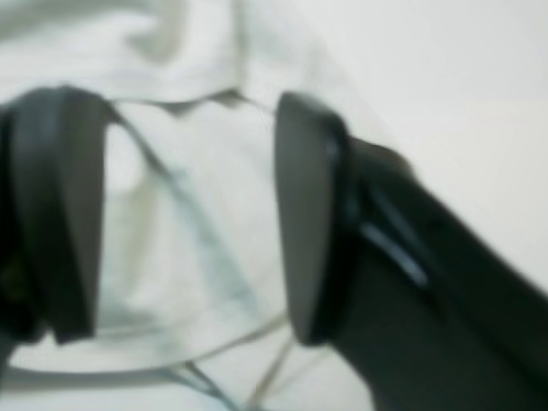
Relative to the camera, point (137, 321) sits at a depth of 22.3 cm.
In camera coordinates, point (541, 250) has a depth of 27.3 cm.
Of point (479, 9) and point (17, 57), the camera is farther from point (479, 9).
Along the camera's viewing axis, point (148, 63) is 25.4 cm out.
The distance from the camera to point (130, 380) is 21.8 cm.
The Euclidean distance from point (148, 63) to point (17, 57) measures 5.5 cm.
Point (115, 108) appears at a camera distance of 24.5 cm.
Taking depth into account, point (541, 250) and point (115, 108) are 18.9 cm apart.
